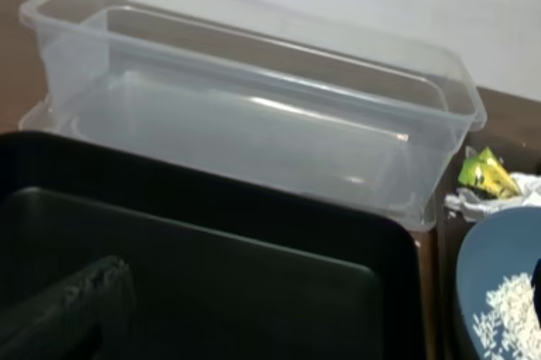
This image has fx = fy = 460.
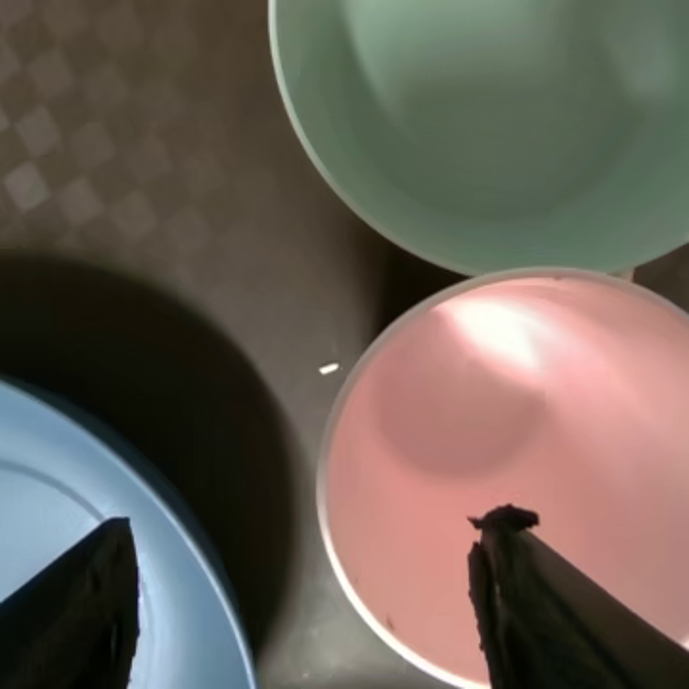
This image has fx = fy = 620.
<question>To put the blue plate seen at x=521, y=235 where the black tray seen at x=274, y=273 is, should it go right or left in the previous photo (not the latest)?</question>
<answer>left</answer>
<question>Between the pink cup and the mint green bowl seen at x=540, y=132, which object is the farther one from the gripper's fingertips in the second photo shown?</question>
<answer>the mint green bowl</answer>
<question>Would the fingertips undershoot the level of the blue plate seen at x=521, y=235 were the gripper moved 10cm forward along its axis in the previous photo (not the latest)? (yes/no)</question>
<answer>yes</answer>
